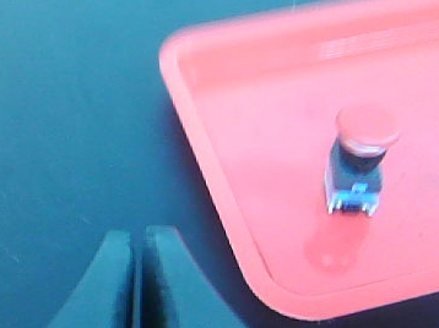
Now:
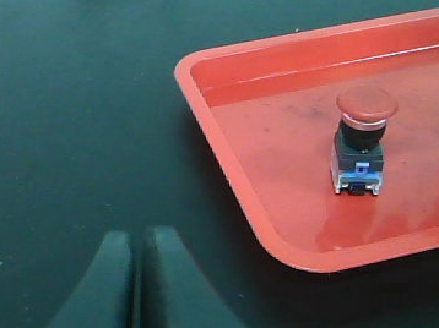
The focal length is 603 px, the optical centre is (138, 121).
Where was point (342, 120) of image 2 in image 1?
[340, 139]
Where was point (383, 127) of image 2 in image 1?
[382, 154]
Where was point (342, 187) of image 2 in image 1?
[336, 206]
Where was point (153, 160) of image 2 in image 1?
[135, 166]
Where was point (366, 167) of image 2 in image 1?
[363, 188]
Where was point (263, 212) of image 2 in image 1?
[250, 244]
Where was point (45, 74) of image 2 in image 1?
[20, 55]
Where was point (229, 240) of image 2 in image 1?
[214, 266]
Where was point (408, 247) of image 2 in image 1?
[405, 292]
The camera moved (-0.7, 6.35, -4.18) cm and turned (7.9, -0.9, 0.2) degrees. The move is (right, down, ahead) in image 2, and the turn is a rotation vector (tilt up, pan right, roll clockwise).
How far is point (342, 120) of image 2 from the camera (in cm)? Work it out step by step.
Match in image 1: (340, 139)
Lens distortion: small
With the camera's turn undone = (340, 139) rotated by (-7.9, 0.9, -0.2) degrees = (354, 223)
Disparity in y = 223 - 120 = 103 px
Pixels from centre = 223 - 121 = 102 px
Depth = (focal length * move down - pixels from centre * move ahead) / disparity = (603 * 6.35 - 102 * (-4.18)) / 103 = (3829.05 - (-426.36)) / 103 = 4255.41 / 103 = 41.3 cm
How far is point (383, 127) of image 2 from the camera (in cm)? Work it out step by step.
Match in image 1: (382, 154)
Lens distortion: small
With the camera's turn undone = (382, 154) rotated by (-7.9, 0.9, -0.2) degrees = (398, 238)
Disparity in y = 238 - 127 = 111 px
Pixels from centre = 238 - 121 = 117 px
Depth = (focal length * move down - pixels from centre * move ahead) / disparity = (603 * 6.35 - 117 * (-4.18)) / 111 = (3829.05 - (-489.06)) / 111 = 4318.11 / 111 = 38.9 cm
